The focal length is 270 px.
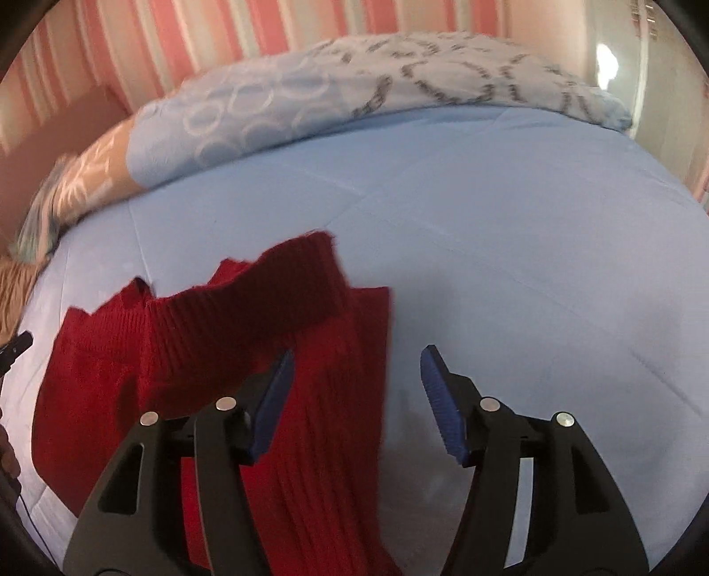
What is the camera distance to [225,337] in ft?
0.532

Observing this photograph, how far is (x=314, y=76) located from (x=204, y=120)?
0.218 m

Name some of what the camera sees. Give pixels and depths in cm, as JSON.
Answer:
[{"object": "garment", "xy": [199, 354], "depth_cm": 15.7}]

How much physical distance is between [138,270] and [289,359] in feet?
1.077

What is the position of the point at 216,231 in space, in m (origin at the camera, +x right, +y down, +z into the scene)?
(-0.167, -0.062, 0.298)

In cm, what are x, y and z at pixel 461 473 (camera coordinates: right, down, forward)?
(6.3, 11.3, 12.3)

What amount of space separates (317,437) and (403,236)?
0.181m

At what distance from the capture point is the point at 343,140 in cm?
39.0

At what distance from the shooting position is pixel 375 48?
1.403 ft

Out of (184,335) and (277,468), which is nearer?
(277,468)

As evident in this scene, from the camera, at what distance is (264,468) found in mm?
119

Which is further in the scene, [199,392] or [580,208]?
[580,208]

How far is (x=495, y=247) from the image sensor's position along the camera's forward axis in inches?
8.58

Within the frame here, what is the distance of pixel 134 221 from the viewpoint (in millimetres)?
393

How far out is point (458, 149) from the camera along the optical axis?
32.6 cm

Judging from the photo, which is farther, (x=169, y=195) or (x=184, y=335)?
(x=169, y=195)

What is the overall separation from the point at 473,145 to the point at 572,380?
1.082 feet

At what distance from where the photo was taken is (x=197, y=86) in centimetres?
41.8
